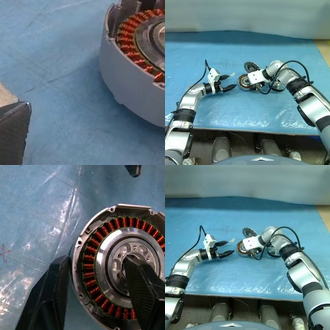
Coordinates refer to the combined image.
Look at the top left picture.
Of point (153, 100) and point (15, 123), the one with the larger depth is point (153, 100).
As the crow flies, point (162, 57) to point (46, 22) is 4 inches.
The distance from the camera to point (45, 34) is 8 inches.
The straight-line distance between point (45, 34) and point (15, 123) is 4 inches.
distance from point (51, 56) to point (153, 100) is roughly 3 inches
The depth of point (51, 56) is 7 inches.
